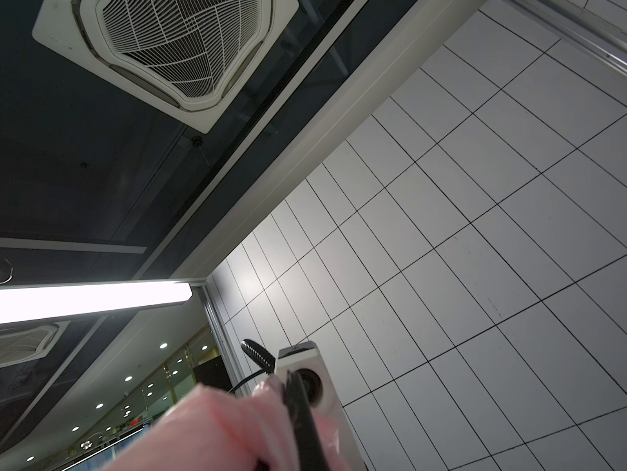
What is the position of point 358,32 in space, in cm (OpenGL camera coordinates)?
(25.9, 112.4, -160.1)

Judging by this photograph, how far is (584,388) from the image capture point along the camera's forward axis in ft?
1.59

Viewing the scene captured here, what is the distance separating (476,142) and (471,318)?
1.076ft

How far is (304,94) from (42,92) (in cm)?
154.0

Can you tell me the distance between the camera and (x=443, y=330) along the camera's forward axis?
22.31 inches

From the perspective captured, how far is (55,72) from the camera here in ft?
4.22

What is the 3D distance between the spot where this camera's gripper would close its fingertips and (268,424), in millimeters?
28

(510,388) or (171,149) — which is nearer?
(510,388)

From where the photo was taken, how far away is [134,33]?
1070mm

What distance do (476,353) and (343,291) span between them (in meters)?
0.28

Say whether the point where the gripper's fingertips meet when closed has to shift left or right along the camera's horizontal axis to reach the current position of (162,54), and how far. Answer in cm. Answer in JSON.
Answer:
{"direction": "left", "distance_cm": 71.1}

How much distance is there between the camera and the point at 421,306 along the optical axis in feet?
1.92

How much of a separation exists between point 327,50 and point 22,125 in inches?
72.43

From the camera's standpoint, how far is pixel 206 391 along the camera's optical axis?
2.93 inches

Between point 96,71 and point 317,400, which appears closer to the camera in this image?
point 317,400

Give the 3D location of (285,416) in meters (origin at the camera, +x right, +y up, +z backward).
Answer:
(-0.008, -0.045, -0.070)

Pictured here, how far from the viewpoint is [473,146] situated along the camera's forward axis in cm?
57.1

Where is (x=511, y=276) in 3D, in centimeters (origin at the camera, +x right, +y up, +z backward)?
(36.4, -7.0, -53.3)

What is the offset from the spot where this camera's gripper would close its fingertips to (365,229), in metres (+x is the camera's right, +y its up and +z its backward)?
(0.129, 0.064, -0.544)

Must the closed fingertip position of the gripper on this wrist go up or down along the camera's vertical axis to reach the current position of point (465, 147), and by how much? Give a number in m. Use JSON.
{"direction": "up", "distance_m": 0.218}

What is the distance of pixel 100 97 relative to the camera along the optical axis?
1.49 metres

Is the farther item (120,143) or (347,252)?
(120,143)

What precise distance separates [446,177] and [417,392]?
42.1cm

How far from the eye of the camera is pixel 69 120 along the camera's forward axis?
149.9cm

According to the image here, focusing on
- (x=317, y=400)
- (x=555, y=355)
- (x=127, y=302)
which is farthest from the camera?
(x=127, y=302)

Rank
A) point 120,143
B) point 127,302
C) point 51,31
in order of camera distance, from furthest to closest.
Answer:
point 120,143 > point 51,31 > point 127,302

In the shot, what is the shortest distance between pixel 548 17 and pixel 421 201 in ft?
1.23
